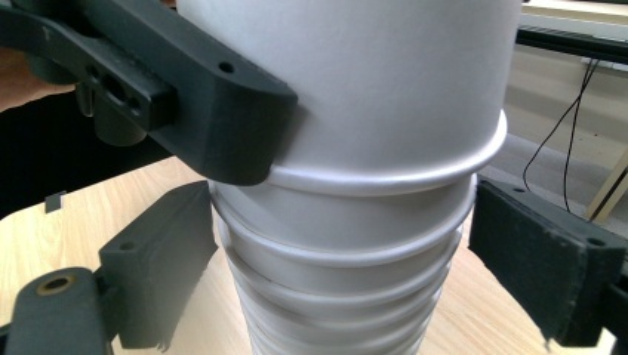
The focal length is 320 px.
Taking depth into account, what's the distance between the spot at pixel [165, 136] and the spot at pixel [399, 136]? Tell me briefly.
Answer:
The distance from the spot at pixel [165, 136] to the spot at pixel [399, 136] is 4.7 centimetres.
Taking depth into account, what's the distance between the spot at pixel [605, 89] and the spot at pixel [582, 49]? Tell me briefly.
Answer:
The distance from the spot at pixel [605, 89] to the spot at pixel [582, 49] is 38.8 centimetres.
Taking depth into account, what's the distance between the spot at pixel [353, 31] and the spot at pixel [362, 237]? Tell me briefly.
Answer:
The distance from the spot at pixel [353, 31] to the spot at pixel [362, 237] is 4.0 centimetres.
